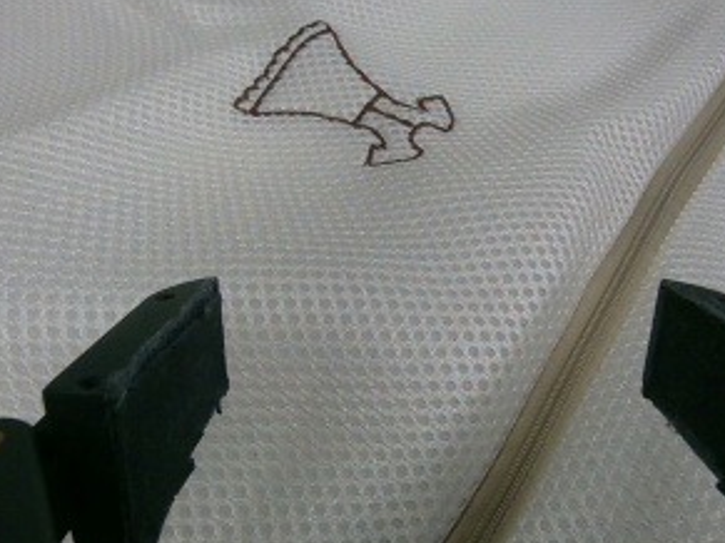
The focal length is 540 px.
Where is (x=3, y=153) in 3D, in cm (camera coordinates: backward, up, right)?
(-18.3, 3.9, -11.8)

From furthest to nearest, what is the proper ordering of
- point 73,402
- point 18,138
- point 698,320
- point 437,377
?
point 18,138 > point 437,377 > point 698,320 > point 73,402

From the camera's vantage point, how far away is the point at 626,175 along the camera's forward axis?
19.4 centimetres

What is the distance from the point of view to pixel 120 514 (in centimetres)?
6.5

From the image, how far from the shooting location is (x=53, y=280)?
0.525 ft

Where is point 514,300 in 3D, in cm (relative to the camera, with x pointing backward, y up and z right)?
(-16.4, -0.9, 4.7)

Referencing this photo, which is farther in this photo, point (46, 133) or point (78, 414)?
point (46, 133)

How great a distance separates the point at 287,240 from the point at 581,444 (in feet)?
0.343

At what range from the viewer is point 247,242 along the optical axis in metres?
0.171

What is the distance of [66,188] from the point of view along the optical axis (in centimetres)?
17.8

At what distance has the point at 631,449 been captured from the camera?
143mm

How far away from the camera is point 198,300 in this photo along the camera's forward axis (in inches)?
3.46

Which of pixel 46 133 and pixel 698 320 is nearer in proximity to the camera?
pixel 698 320

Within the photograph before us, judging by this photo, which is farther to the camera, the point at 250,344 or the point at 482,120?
the point at 482,120

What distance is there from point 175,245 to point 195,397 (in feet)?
0.314

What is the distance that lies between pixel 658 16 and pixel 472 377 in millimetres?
209

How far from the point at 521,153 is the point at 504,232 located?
39 mm

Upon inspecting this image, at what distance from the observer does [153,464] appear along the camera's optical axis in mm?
70

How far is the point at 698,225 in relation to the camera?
7.23 inches

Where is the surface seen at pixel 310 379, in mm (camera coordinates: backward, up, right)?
(-148, -29, -14)

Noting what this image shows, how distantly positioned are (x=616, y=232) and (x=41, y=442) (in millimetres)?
173

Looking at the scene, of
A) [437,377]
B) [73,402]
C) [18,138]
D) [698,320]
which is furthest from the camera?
[18,138]

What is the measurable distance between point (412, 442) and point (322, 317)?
43mm
